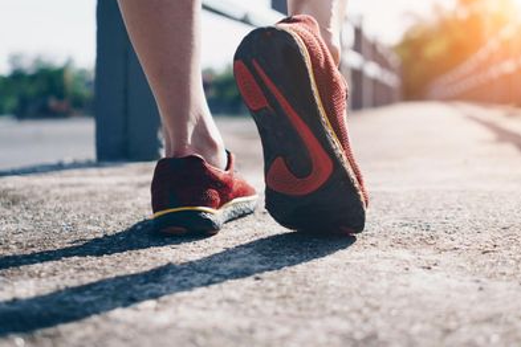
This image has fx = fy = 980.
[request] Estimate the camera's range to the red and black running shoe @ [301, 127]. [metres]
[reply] ~1.052 m.
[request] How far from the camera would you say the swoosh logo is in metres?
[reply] ~1.052 m.
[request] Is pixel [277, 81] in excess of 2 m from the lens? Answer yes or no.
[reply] No.
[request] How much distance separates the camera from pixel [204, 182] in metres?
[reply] ~1.106 m.
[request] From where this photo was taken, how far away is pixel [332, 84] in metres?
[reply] ~1.081 m.
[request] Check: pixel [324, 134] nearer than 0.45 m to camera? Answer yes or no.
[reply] No.
